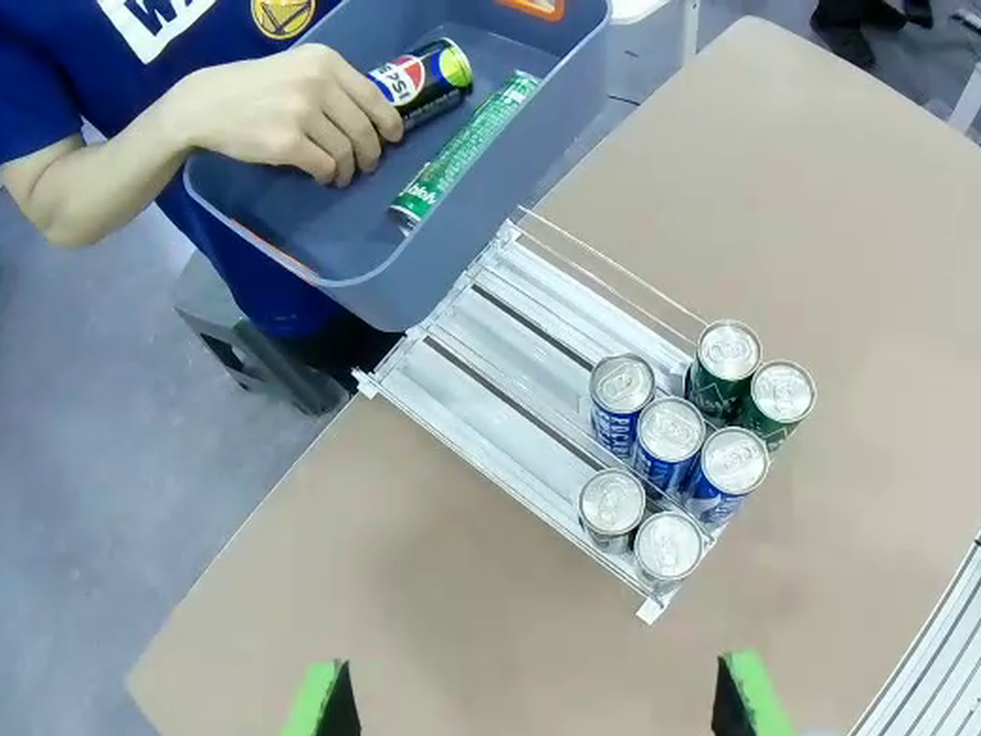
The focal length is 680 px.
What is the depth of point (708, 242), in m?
0.697
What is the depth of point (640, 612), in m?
0.602
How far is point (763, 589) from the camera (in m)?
0.602
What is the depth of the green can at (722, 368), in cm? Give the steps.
Actual size ≈ 4.7 cm
Endpoints: (695, 357), (750, 381)
Apparent size = √((750 − 695)² + (381 − 357)²) = 60 px
Depth = focal length × actual size / apparent size = 680 × 4.7 / 60 = 53.3 cm
